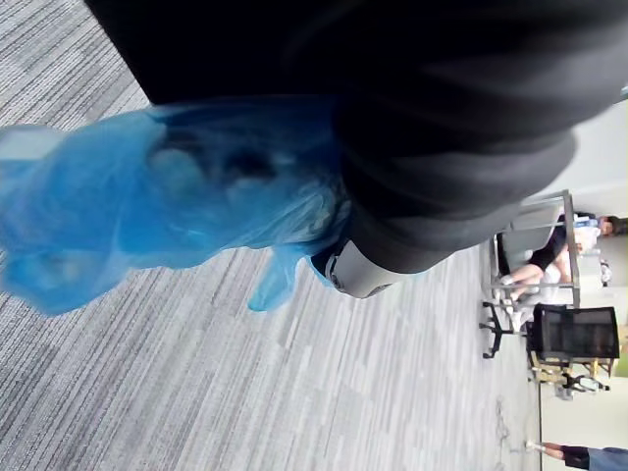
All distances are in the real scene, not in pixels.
1. Determine the distance from the spot at [408, 429] to the spot at [417, 201]. Roughly is fine. Say it as you would aloud.
One hundred sixty centimetres.
2. Estimate how far the spot at [327, 262] lies from the spot at [192, 129] in the physical scene. Roughly is fine. Say it as you would aloud.
Eight centimetres.
3. Find the distance between the spot at [248, 109] and the spot at [253, 413]. Roughly is fine. Say it as you would aloud.
Eighty-two centimetres.
